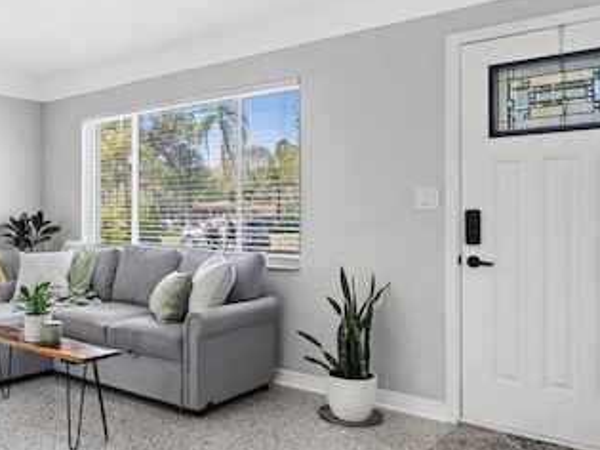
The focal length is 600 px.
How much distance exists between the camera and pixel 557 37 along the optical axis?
329cm

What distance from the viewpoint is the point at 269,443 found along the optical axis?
308 cm

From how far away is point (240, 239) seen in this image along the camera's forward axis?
446 cm

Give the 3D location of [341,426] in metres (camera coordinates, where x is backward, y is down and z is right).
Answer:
(-3.40, 1.11, 0.21)

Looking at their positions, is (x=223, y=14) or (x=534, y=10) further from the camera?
(x=223, y=14)

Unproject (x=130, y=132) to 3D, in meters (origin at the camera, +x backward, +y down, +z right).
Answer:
(-5.11, -0.81, -1.49)

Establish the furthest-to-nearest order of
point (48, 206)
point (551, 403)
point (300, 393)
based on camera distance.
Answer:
point (48, 206) > point (300, 393) > point (551, 403)

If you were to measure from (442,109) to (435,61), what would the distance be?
278 mm

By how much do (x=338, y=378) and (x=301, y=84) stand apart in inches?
75.4

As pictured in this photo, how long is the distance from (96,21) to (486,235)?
9.40 feet

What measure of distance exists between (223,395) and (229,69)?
2327 mm

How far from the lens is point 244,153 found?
14.6 feet

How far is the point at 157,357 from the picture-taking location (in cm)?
346

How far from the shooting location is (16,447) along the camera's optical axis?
280cm

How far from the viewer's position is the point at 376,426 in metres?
3.43

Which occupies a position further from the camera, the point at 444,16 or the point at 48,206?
the point at 48,206

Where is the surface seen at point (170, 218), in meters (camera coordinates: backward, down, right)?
(-4.88, -0.05, -1.08)

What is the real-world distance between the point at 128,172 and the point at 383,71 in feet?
8.06

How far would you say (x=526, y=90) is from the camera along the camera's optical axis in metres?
3.37

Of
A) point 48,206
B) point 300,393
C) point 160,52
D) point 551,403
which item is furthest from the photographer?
point 48,206

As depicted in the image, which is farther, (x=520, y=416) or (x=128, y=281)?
(x=128, y=281)

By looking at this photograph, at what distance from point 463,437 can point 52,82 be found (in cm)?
464

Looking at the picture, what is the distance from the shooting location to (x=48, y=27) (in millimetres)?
4093
